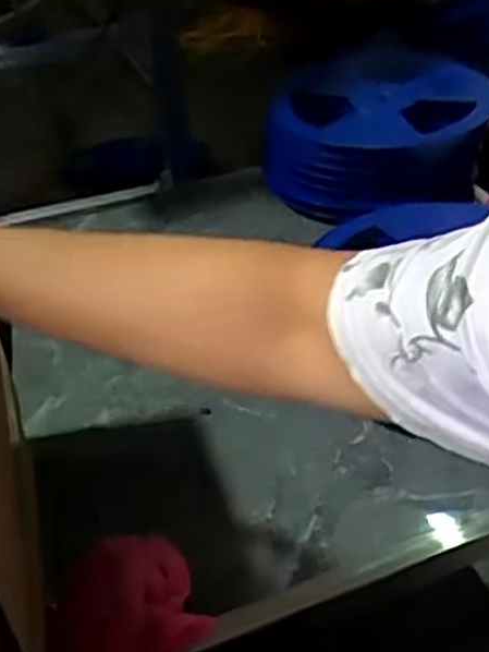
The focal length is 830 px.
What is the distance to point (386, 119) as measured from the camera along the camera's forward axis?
3.861 feet

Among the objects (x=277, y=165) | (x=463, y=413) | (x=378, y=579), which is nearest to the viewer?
(x=463, y=413)

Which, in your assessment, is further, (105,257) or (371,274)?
(105,257)

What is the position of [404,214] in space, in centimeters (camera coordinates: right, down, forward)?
(19.9, -13.8, 103.2)

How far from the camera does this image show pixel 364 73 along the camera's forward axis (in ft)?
4.31

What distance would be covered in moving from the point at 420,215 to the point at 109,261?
26.52 inches

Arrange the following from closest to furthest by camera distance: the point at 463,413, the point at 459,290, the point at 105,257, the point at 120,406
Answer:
the point at 459,290 < the point at 463,413 < the point at 105,257 < the point at 120,406

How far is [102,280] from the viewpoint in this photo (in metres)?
0.43

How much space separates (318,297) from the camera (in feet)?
1.38

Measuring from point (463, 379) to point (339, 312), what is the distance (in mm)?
76

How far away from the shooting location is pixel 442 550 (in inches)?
29.38

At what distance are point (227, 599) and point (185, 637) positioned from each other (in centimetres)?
6.2

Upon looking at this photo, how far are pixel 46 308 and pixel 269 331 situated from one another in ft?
0.39

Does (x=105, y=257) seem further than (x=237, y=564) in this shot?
No

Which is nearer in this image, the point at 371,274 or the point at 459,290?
the point at 459,290

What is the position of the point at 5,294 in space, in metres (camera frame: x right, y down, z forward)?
(-0.125, -0.016, 0.443)

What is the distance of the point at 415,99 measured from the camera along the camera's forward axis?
1.21 m

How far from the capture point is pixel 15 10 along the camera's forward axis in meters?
2.60

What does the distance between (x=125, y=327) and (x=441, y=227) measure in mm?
688

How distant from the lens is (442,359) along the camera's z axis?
332 millimetres

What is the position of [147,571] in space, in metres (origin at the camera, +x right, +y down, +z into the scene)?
(-0.082, 0.209, 0.707)

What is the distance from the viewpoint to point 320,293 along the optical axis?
42.0 cm

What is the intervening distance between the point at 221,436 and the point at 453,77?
0.70 meters
